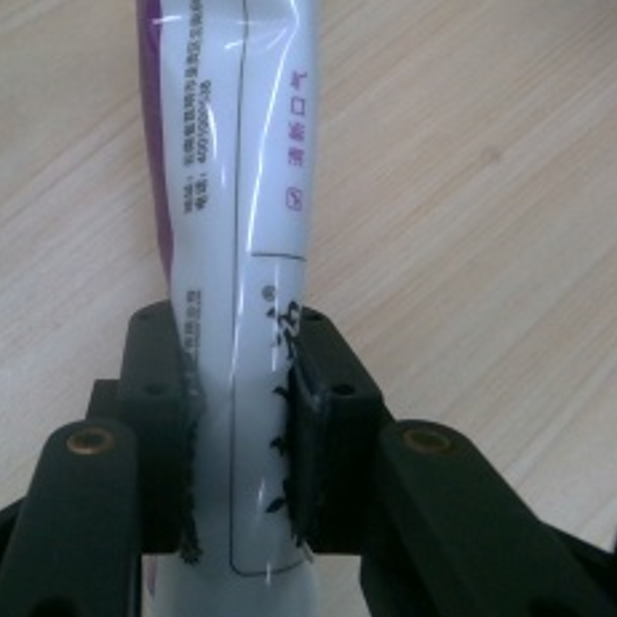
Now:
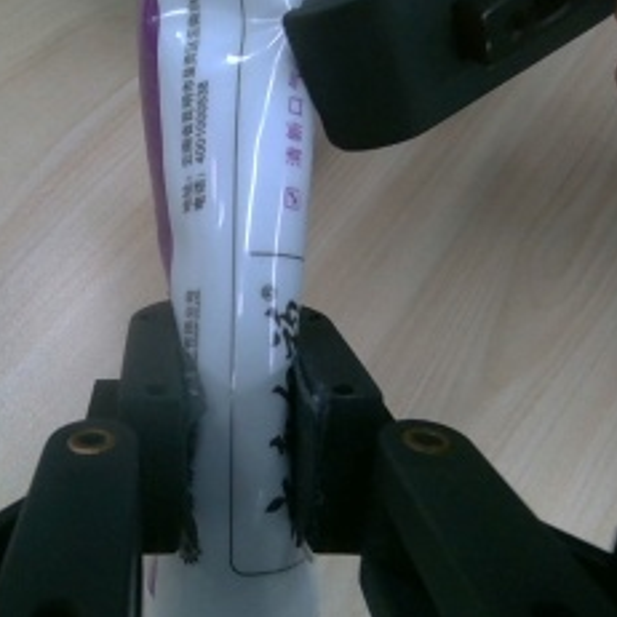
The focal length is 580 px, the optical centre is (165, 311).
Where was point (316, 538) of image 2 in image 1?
on the gripper
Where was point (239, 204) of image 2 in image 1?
moved
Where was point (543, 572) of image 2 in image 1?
on the gripper
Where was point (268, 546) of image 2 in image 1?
moved
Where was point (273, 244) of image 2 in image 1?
moved
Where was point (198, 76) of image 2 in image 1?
moved
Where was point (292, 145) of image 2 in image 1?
moved
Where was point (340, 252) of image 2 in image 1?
out of view
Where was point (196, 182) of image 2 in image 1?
moved
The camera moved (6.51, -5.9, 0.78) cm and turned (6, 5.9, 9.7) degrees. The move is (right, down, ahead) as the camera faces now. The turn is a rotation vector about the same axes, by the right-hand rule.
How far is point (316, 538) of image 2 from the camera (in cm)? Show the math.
In image 1: it moves with the camera, so can't triangulate
Depth by eye ≈ 7.7 cm
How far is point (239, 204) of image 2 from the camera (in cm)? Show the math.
In image 1: it moved, so can't triangulate
Depth by eye ≈ 7.6 cm
